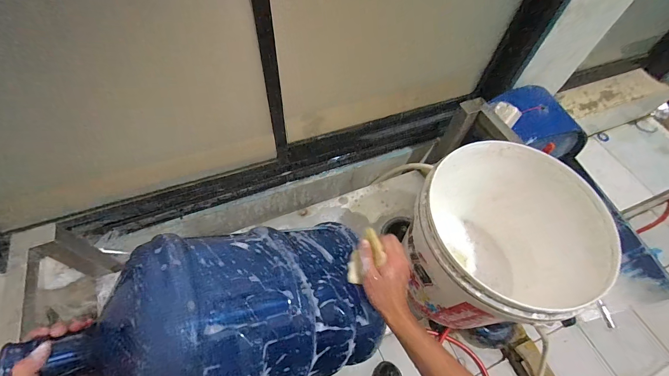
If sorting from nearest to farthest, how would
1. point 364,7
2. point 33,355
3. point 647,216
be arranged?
point 33,355 → point 364,7 → point 647,216

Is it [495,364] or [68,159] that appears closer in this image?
[68,159]

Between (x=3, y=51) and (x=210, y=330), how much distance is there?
2.272 feet

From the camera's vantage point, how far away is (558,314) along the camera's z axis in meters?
0.436

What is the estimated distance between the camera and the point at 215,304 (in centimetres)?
36.6

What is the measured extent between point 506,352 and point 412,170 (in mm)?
946

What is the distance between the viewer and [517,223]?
2.197 ft

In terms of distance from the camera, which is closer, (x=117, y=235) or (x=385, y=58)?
(x=117, y=235)

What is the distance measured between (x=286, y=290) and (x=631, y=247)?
3.114ft

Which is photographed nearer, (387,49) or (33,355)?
(33,355)

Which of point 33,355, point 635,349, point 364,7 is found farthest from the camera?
point 635,349

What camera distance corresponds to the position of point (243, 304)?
1.271 ft

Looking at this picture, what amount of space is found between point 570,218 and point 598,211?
0.149ft

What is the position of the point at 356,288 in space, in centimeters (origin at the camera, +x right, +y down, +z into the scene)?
(3.6, 16.0, 49.3)

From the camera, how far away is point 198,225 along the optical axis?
87.9 cm

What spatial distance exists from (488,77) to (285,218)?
2.459 feet

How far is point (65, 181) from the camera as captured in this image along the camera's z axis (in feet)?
2.482

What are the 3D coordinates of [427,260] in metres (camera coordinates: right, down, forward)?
(0.165, 0.128, 0.549)

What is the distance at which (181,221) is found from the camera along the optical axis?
83.8 centimetres

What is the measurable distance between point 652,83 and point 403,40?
1.362 meters

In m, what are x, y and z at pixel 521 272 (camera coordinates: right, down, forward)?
(0.419, 0.189, 0.692)

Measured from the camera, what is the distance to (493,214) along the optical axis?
711 mm

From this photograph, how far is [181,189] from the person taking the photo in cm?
80.7
